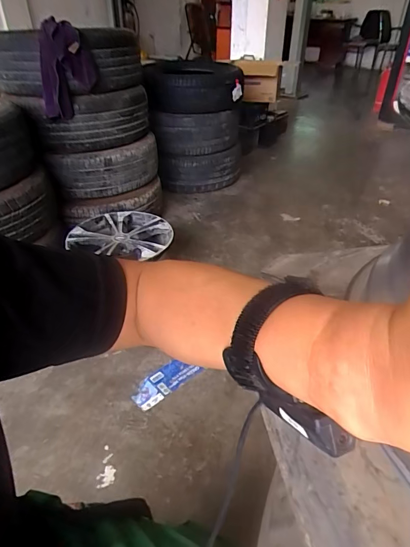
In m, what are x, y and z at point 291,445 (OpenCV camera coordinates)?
(0.066, 0.131, 0.285)

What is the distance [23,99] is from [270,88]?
156.5 centimetres

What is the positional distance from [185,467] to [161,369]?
32.0cm

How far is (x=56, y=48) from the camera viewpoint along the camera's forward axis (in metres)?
1.373

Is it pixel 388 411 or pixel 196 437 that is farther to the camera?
pixel 196 437

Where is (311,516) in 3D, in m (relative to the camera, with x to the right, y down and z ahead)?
(0.070, 0.161, 0.248)

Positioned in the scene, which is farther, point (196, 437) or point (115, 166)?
point (115, 166)

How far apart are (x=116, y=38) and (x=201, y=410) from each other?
4.780 feet

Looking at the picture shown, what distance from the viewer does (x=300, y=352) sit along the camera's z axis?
191 millimetres

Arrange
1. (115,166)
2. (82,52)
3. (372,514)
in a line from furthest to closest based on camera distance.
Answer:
(115,166) > (82,52) > (372,514)

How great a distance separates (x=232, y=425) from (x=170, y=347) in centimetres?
83.6

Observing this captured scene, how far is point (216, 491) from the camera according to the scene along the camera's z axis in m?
0.901

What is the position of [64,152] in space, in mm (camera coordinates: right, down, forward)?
(-601, -515, 1589)

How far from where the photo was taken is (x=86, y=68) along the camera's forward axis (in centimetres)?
145.6

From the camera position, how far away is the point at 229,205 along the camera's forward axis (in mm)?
2131

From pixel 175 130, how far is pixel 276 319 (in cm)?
200.5

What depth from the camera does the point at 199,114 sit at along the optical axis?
196.8 centimetres

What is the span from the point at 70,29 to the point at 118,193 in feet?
2.105

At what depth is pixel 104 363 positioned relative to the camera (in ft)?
3.983

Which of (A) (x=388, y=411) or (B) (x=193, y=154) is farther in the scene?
(B) (x=193, y=154)

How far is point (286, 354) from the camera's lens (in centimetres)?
20.0

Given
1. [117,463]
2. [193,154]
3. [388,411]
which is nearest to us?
[388,411]

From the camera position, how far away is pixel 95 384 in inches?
45.49
